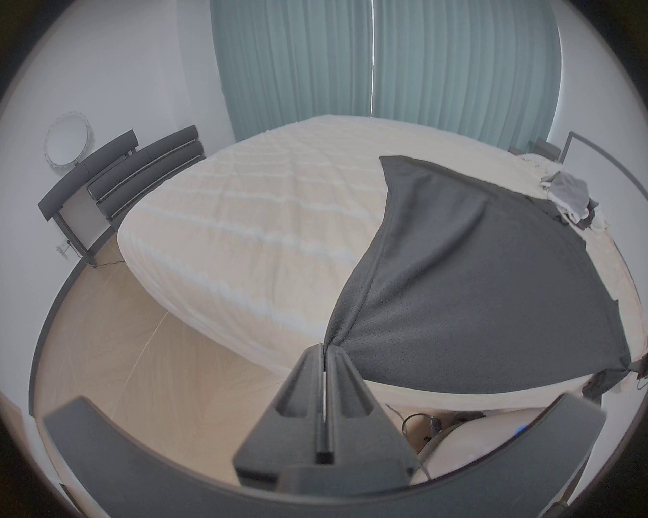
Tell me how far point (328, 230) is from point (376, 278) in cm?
8.5

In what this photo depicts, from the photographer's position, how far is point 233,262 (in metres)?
0.174

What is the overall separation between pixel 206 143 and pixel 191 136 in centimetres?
24.2

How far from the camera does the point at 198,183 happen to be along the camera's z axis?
12.43 inches

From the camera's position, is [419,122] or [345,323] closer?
[345,323]

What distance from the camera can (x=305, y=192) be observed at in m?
0.259

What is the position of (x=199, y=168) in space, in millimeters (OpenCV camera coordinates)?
(-337, -249, 382)

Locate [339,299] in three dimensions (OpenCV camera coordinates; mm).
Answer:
(13, 31, 132)

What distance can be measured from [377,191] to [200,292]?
0.279m

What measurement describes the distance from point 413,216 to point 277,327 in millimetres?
188

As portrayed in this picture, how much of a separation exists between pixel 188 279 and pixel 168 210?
19.2cm

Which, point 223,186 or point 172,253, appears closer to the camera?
point 172,253

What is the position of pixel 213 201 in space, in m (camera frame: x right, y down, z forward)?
(-0.183, -0.097, 0.256)

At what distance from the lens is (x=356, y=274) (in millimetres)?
150

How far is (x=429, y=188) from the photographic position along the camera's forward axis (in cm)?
22.9

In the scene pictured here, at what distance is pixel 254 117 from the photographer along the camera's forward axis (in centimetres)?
157.9

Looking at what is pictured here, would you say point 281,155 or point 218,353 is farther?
point 218,353

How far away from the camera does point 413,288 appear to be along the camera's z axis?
13.2cm

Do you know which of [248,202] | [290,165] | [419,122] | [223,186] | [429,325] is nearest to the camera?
[429,325]

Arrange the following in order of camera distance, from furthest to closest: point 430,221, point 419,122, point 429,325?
point 419,122, point 430,221, point 429,325

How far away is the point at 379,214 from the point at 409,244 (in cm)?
7.3

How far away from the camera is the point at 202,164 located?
0.400 meters

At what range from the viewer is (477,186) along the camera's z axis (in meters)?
0.243
